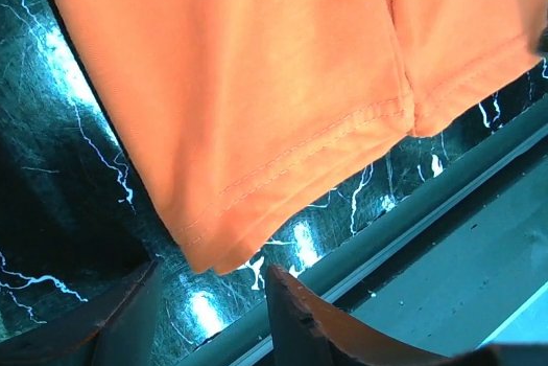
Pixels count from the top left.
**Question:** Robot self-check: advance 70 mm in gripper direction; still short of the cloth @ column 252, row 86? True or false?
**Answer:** False.

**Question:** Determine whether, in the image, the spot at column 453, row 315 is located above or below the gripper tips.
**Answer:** Below.

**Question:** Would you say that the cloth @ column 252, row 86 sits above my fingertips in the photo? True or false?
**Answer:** True.

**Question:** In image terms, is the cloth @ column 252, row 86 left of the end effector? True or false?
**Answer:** False.

